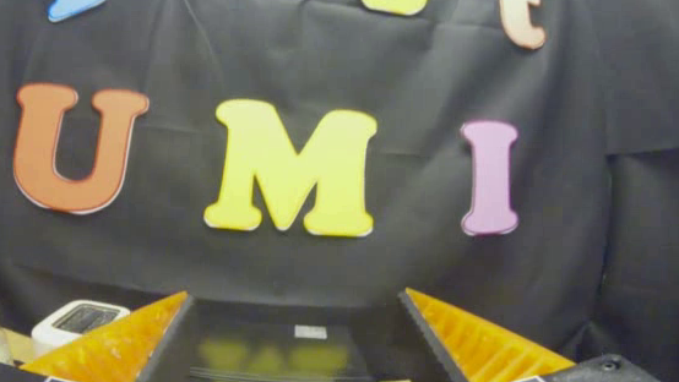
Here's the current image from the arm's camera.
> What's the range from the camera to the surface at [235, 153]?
31.0 inches.
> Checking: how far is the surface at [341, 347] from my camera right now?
21.7 inches.
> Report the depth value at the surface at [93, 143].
27.5 inches.
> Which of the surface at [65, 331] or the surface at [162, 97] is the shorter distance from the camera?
The surface at [65, 331].
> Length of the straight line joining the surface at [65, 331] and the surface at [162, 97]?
22.3 inches.
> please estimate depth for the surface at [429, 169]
34.6 inches.
